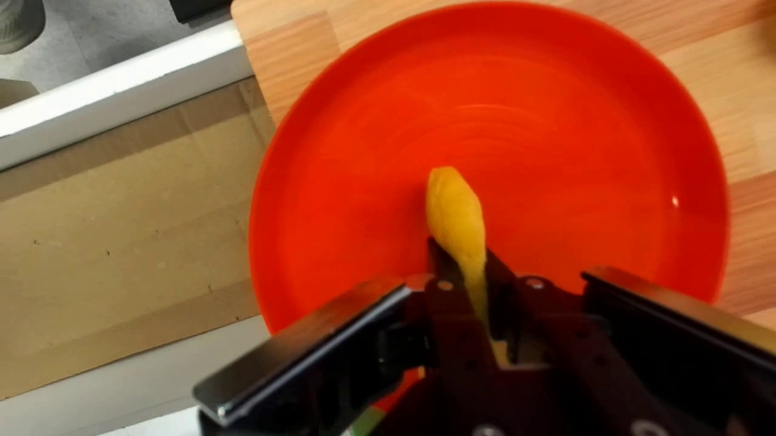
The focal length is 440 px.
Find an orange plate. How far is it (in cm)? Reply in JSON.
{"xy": [505, 89], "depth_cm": 17.6}
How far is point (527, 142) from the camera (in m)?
0.18
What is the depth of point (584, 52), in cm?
16.6
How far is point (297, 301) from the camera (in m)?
0.18
